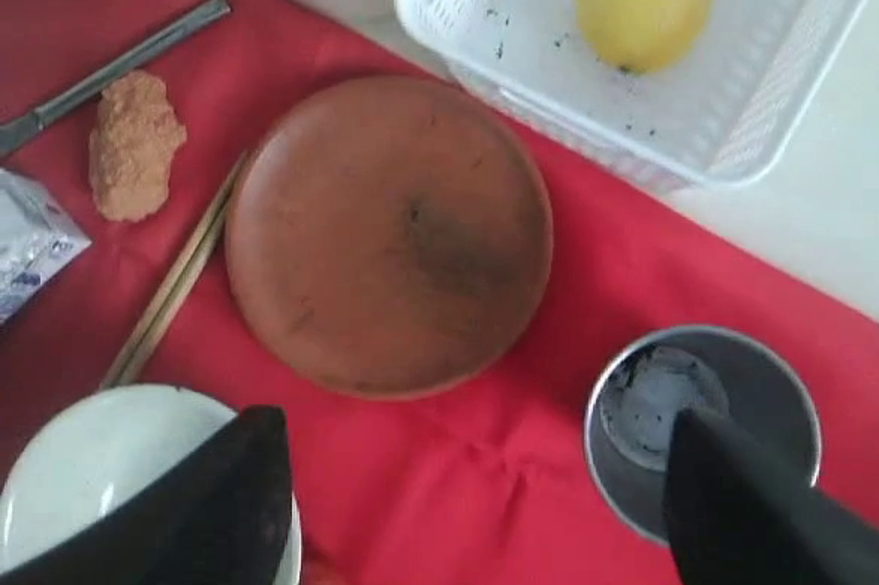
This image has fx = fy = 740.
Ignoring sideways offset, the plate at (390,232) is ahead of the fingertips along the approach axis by 22 centimeters.
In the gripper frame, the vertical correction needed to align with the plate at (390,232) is 4 centimeters down.
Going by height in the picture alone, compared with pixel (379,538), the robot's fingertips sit higher.
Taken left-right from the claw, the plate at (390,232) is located 4 centimeters left.
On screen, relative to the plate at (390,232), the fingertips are lower.
